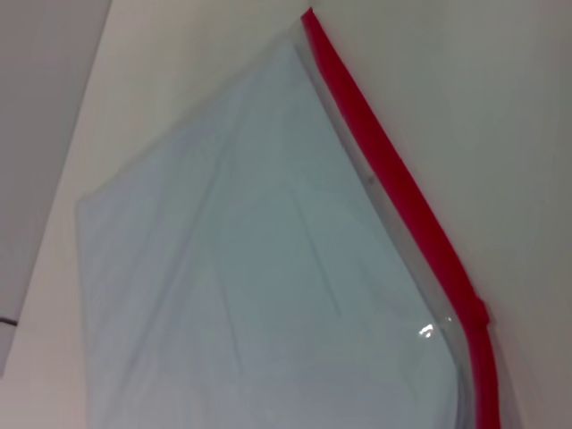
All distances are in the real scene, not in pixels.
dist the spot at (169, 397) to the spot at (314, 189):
14.4 cm
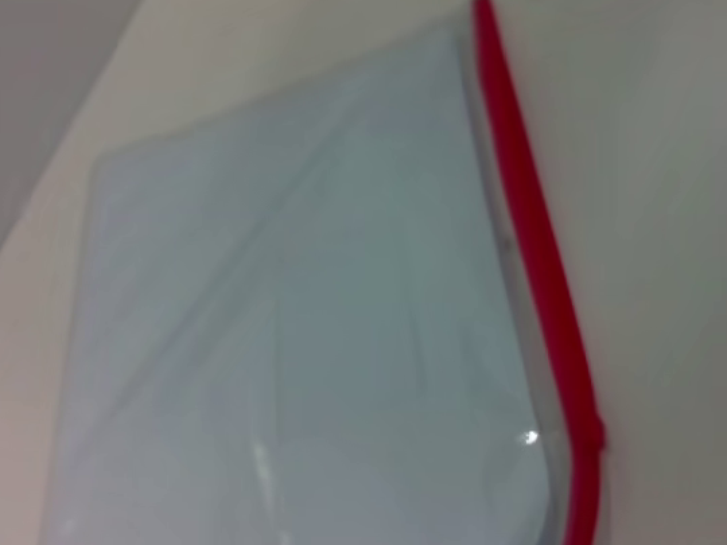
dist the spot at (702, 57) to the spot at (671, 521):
17.3 cm
